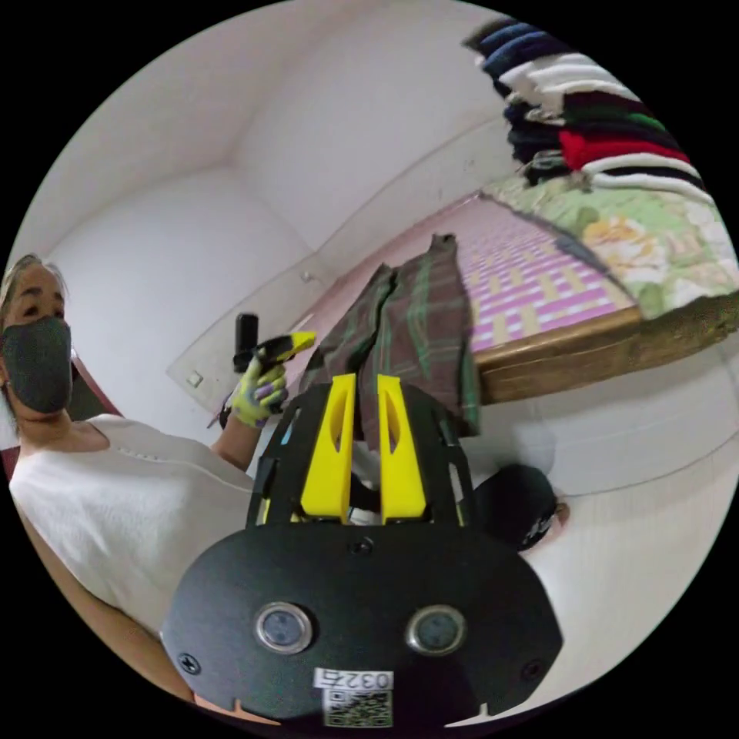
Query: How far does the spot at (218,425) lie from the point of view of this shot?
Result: 4.4 ft
